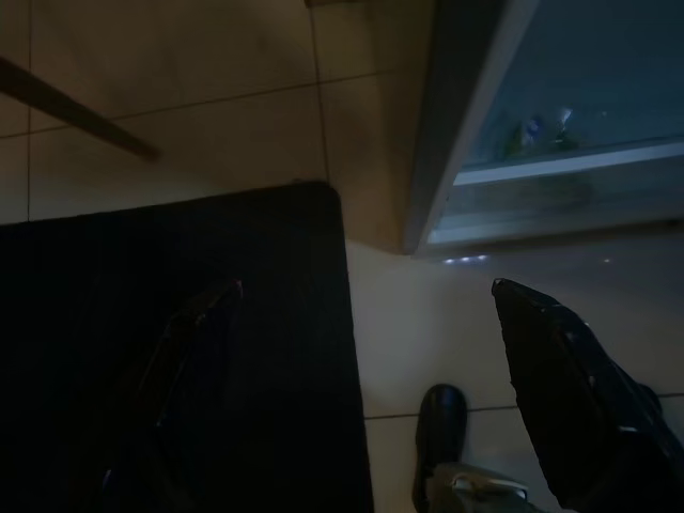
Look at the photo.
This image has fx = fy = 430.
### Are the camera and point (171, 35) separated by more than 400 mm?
Yes.

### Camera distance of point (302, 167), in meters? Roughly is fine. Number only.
0.74

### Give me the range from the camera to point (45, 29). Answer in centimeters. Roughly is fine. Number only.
87

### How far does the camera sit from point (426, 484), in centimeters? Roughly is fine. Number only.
60

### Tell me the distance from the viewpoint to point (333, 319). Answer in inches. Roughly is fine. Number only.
27

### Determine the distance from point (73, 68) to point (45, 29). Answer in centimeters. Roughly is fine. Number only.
11

